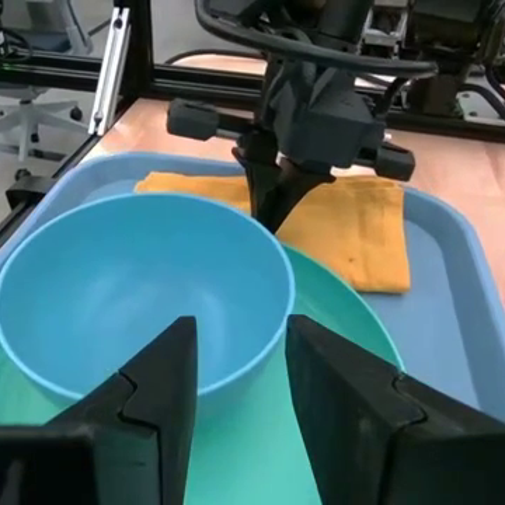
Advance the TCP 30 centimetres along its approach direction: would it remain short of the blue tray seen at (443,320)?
no

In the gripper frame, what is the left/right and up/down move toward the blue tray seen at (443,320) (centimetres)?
You'd move 16.3 centimetres right and 9.7 centimetres down.

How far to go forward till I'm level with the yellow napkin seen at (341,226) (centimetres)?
26.7 centimetres more.

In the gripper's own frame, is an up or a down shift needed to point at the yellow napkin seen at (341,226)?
It's down in the gripper's frame.

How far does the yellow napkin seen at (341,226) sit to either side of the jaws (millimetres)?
Maybe 111 millimetres right.

